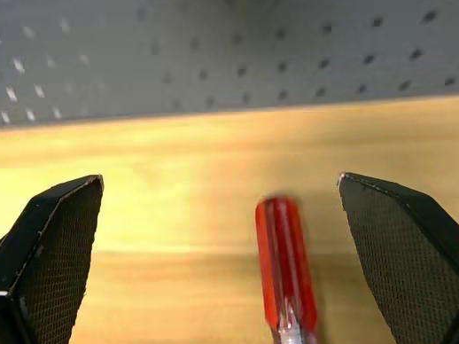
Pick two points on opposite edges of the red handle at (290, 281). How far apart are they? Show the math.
Actual size ≈ 2.5 cm
Endpoints: (262, 285), (311, 279)
Apparent size = √((311 - 262)² + (285 - 279)²) = 49 px
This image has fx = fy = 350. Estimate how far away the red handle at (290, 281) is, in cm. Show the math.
Distance = focal length · actual size / apparent size = 350 · 2.5 / 49 = 17.9 cm
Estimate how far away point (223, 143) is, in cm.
24.0
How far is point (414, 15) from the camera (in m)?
0.192
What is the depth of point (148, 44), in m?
0.228
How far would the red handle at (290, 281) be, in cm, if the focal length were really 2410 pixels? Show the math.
Distance = focal length · actual size / apparent size = 2410 · 2.5 / 49 = 123.0 cm
